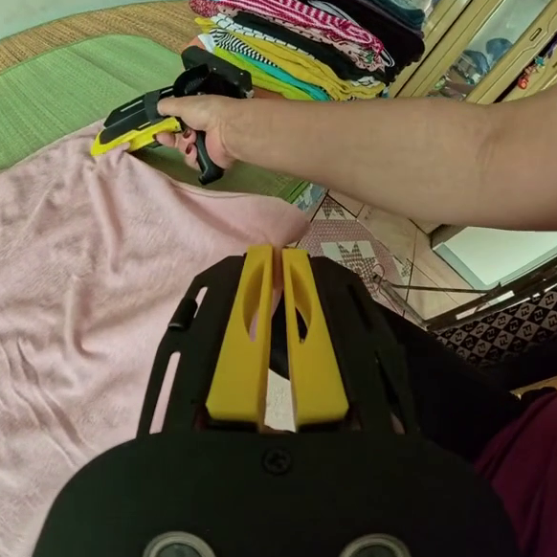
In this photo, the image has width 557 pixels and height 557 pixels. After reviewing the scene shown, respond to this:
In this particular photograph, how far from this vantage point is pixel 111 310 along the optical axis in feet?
1.167

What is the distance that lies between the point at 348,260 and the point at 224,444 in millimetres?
1679

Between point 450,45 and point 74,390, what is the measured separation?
2.181m

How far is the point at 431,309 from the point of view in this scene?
1765mm

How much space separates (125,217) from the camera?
0.411 meters

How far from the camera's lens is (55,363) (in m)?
0.295

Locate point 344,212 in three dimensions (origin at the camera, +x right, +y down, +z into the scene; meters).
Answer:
(0.464, -0.458, 1.834)

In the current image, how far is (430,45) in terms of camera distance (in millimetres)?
1110

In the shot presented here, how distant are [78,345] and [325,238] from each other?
1508 mm

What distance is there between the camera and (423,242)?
6.953 ft

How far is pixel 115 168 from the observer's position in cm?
43.4

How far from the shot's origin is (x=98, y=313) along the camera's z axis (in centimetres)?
34.8

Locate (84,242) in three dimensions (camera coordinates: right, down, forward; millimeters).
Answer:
(-318, -53, 373)

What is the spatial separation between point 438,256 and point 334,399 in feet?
8.294

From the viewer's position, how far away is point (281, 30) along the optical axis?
0.549 m

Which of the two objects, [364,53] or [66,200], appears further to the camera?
[364,53]

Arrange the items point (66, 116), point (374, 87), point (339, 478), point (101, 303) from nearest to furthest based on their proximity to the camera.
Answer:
1. point (339, 478)
2. point (101, 303)
3. point (66, 116)
4. point (374, 87)

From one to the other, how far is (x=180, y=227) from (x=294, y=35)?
2.076 feet

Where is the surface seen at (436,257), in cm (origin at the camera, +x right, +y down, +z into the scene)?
(138.8, -16.0, 212.6)

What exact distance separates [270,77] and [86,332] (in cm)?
79.4

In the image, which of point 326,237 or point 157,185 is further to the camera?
point 326,237

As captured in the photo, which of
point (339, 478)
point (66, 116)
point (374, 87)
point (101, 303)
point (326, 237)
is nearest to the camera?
point (339, 478)

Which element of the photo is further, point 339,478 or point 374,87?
point 374,87
